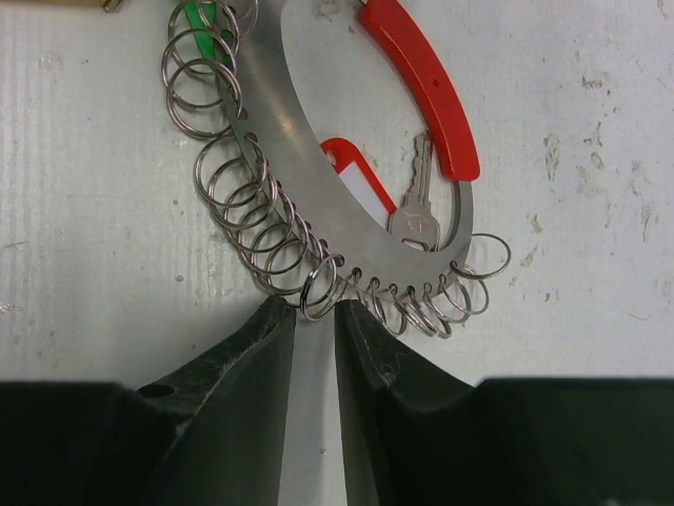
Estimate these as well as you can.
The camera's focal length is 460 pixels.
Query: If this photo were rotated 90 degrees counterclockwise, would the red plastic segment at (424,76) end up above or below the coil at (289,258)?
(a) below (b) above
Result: b
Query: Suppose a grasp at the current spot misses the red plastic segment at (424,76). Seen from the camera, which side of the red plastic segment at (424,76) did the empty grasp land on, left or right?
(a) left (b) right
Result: a
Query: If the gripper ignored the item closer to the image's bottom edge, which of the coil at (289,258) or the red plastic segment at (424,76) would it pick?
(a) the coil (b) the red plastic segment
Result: b
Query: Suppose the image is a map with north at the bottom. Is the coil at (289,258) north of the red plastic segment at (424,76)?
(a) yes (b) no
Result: a
